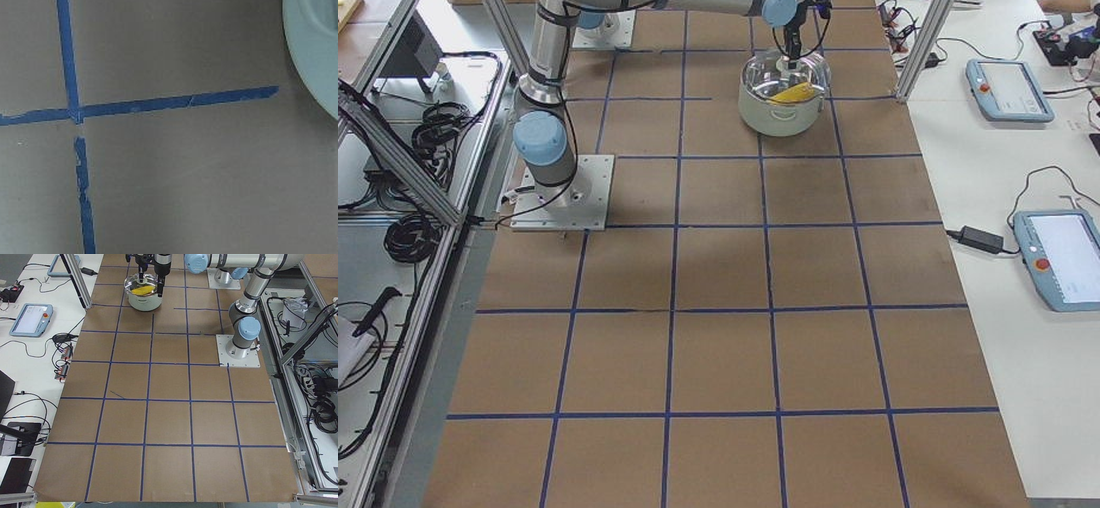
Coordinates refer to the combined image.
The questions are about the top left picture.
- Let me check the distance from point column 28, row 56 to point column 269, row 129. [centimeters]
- 22.7 centimeters
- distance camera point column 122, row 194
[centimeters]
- 49.4 centimeters
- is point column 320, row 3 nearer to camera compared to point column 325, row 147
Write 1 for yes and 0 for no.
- 1
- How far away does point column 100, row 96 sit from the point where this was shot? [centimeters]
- 48.6 centimeters
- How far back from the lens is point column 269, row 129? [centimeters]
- 52.5 centimeters
